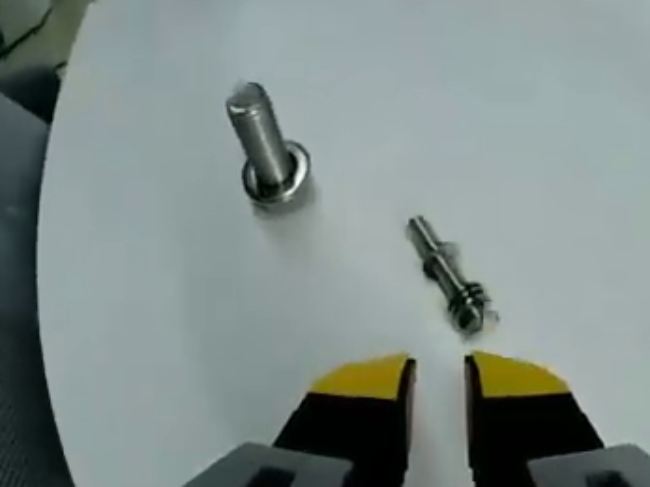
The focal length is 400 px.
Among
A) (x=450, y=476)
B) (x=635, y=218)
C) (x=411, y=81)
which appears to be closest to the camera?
(x=450, y=476)

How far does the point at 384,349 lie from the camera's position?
168 mm

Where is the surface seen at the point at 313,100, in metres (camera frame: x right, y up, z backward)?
(-0.009, 0.090, -0.241)

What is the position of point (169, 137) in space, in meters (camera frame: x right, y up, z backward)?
(-0.109, 0.066, -0.248)

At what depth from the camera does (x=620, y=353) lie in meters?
0.142

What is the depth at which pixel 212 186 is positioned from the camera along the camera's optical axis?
0.223m

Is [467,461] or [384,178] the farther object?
[384,178]

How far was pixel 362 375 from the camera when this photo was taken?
0.099 m

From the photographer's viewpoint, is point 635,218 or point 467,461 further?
point 635,218

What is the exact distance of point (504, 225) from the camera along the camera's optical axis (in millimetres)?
182

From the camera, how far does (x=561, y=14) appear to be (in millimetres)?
254

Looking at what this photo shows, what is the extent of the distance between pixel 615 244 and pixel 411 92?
6.04 inches

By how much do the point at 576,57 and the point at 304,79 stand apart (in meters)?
0.204

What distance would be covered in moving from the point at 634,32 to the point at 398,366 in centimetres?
35.6

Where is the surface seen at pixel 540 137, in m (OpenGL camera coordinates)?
(0.125, 0.061, -0.201)

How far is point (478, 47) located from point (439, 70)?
42 millimetres

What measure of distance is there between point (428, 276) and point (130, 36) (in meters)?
0.368

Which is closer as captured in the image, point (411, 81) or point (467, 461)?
point (467, 461)

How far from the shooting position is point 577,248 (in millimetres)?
169

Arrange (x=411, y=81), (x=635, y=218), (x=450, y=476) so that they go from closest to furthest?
(x=450, y=476)
(x=635, y=218)
(x=411, y=81)

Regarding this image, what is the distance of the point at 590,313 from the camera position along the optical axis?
15.4 centimetres

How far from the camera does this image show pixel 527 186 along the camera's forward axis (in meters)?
0.189

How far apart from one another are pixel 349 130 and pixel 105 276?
171 mm
